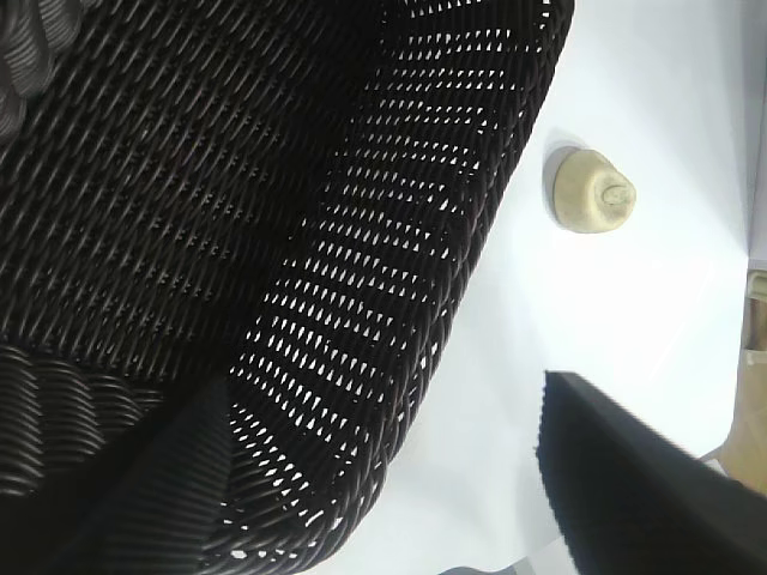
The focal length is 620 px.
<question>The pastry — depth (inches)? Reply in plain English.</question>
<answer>Roughly 17 inches.</answer>
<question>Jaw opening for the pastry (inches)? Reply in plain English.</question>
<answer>Close to 2 inches.</answer>
